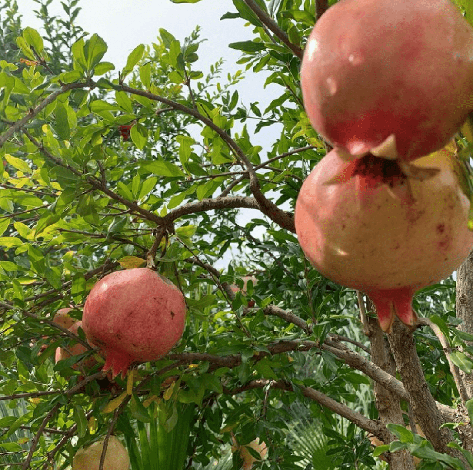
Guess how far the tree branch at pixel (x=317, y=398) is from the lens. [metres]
Close to 1.235 m.

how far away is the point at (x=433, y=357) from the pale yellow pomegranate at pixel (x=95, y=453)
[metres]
Around 0.555 m.

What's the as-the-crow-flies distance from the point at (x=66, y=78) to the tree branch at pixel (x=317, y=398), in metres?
roughly 0.639 m

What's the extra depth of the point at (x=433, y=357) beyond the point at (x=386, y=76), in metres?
Depth difference is 0.750 m.

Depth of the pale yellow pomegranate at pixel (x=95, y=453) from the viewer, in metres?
Looks like 1.112 m.

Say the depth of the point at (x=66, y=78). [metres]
It's roughly 0.849 m from the lens.

